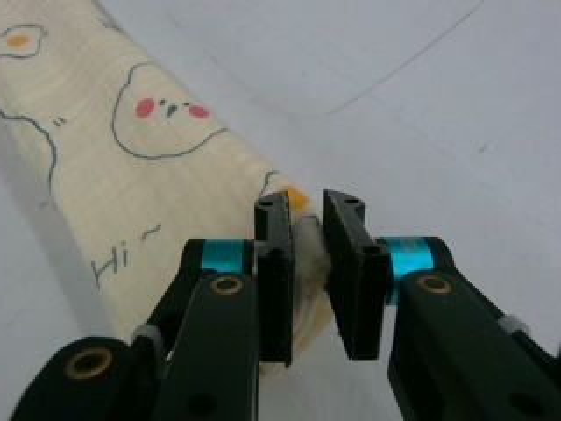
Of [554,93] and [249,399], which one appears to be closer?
[249,399]

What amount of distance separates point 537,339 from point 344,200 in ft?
0.28

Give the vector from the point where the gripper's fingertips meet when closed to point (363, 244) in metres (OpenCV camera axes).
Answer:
(0.013, -0.001, -0.034)

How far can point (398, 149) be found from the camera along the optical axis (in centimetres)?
16.4

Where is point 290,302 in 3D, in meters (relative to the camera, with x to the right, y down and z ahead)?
(0.002, 0.018, 0.075)

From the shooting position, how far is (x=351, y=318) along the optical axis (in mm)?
80

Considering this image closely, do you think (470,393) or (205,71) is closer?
(470,393)

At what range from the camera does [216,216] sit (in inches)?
4.58

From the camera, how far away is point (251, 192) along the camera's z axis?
11.7cm

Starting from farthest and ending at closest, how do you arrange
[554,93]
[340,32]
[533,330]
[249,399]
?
[340,32] > [554,93] > [533,330] > [249,399]

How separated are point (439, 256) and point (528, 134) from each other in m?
0.12

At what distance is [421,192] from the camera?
154 mm

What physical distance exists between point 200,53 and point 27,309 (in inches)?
5.78

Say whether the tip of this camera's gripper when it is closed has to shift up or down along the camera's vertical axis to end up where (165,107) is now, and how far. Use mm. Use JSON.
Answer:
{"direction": "up", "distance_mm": 47}

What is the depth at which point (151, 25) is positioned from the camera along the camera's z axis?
8.45 inches

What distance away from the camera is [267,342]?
7.6cm

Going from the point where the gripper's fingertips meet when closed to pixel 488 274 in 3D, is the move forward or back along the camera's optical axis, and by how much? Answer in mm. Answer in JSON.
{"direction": "forward", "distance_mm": 25}

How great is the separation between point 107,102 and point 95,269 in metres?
0.07

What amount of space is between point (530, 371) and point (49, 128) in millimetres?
177

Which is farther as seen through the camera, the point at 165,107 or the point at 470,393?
the point at 165,107

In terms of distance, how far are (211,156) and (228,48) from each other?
10.2 cm

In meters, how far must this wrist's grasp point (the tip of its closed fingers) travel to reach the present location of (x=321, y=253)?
0.02

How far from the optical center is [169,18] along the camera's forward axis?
215 millimetres

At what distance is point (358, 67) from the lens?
18.6cm

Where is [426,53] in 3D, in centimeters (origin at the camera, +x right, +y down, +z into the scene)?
(7.0, -7.6, 18.6)

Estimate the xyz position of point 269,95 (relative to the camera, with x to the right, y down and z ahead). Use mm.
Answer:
(-6, -55, 184)

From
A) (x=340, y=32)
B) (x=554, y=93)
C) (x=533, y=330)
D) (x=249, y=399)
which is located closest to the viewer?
(x=249, y=399)
